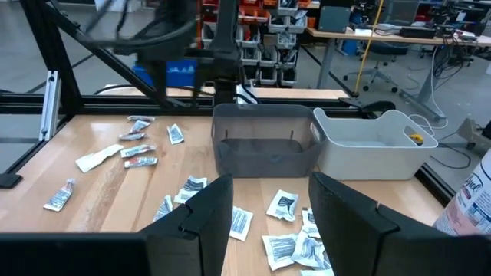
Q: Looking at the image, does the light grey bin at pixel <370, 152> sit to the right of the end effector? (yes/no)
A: Yes
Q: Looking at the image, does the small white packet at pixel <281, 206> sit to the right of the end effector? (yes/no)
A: Yes
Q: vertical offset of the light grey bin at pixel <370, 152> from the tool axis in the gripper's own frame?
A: Down: 11.3 centimeters
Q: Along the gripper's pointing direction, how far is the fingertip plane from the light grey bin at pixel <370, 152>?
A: 28.8 centimeters
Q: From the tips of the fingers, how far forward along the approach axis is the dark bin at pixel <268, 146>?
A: 39.1 centimeters
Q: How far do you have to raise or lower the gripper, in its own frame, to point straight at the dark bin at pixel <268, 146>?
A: Down: 14.2 centimeters
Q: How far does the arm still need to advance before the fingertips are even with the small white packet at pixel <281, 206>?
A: 23.2 centimeters
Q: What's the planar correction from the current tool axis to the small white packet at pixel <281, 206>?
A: Right: 4.5 centimeters / down: 18.0 centimeters
